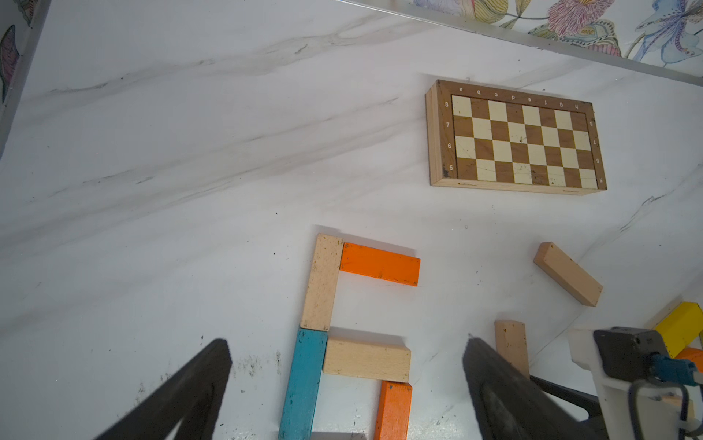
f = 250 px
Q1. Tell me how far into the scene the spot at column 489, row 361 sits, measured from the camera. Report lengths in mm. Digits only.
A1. 81

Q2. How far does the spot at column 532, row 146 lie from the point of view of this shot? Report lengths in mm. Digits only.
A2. 316

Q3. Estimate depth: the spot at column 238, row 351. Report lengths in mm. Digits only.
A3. 241

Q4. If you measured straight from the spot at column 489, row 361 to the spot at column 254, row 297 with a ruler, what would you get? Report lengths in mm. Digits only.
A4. 225

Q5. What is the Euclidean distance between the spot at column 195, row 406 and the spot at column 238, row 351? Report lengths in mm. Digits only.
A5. 187

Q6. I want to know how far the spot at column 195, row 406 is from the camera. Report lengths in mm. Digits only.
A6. 78

